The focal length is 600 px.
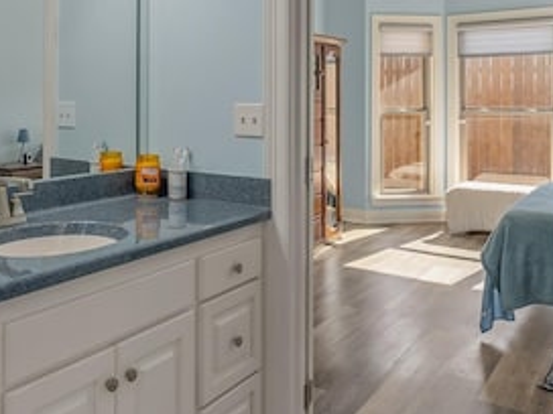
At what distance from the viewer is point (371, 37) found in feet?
20.3

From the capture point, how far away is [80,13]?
207 cm

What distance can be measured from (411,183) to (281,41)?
191 inches

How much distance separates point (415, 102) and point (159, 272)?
17.7 feet

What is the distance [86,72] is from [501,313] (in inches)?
90.9

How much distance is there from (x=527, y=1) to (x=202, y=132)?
504cm

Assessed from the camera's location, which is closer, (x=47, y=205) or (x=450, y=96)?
(x=47, y=205)

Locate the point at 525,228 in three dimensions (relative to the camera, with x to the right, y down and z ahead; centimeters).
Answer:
(115, 8, 323)

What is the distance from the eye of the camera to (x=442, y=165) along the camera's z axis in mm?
6590

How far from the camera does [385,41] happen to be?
6.33 meters

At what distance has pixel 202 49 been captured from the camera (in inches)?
83.2

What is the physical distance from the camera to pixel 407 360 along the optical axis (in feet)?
10.4

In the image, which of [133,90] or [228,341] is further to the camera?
[133,90]

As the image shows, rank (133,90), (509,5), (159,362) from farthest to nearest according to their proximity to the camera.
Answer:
(509,5), (133,90), (159,362)

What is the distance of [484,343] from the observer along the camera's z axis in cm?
342

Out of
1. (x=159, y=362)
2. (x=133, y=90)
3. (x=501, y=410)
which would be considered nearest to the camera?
(x=159, y=362)

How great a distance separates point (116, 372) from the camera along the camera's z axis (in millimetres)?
1465

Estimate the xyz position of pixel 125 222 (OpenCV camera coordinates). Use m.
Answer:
(-0.46, 0.05, 1.79)

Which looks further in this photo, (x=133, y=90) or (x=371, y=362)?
(x=371, y=362)

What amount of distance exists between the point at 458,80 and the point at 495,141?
71 centimetres

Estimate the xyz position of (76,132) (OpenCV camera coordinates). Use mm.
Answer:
(-730, -267, 2097)

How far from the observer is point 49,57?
200cm

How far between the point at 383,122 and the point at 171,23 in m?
4.52
